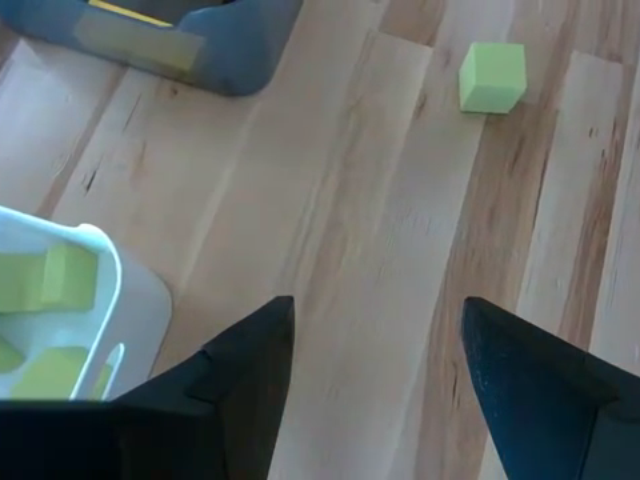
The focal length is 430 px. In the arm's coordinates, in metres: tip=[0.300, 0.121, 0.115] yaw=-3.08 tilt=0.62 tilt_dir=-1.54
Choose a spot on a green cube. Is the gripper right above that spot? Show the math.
Green cube: pixel (491, 76)
Going straight down, the gripper lands at: (359, 344)
Offset right in the image ≈ 0.074 m
Offset up in the image ≈ 0.147 m
Image right, in the arm's axes = (cos(yaw), sin(yaw)) = (cos(-3.08), sin(-3.08)) = (-0.998, -0.062)
Image up, in the arm's axes = (-sin(yaw), cos(yaw)) = (0.062, -0.998)
Move = offset right × image right + offset up × image up = 0.074 × (-0.998, -0.062) + 0.147 × (0.062, -0.998) = (-0.065, -0.151) m
New position = tip + move = (0.300, 0.121) + (-0.065, -0.151) = (0.235, -0.030) m
Distance to move = √((-0.065)² + (-0.151)²) = 0.164 m
Lined up (within 0.02 m)? 0.164 ≥ 0.02, so no
